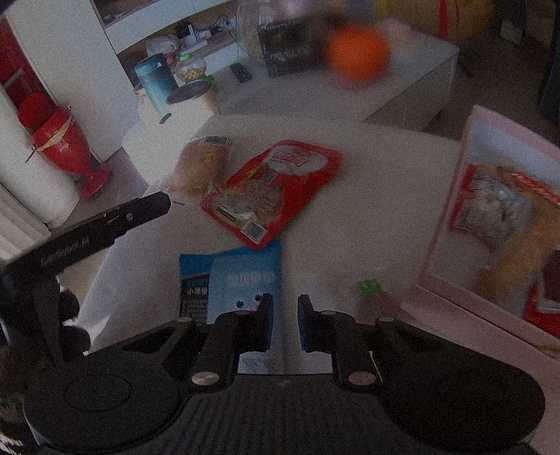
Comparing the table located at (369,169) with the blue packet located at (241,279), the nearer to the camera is the blue packet.
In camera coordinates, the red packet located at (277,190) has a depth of 23.1 cm.
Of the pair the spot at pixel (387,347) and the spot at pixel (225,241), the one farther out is the spot at pixel (225,241).
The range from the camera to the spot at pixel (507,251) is 13.7 cm.
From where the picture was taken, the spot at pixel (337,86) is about 56.6 cm away.
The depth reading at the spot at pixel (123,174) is 127.6 cm.
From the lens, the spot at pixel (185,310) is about 19.1 cm away.
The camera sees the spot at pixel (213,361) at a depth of 6.1 cm.
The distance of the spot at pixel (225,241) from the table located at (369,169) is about 15.5 cm.
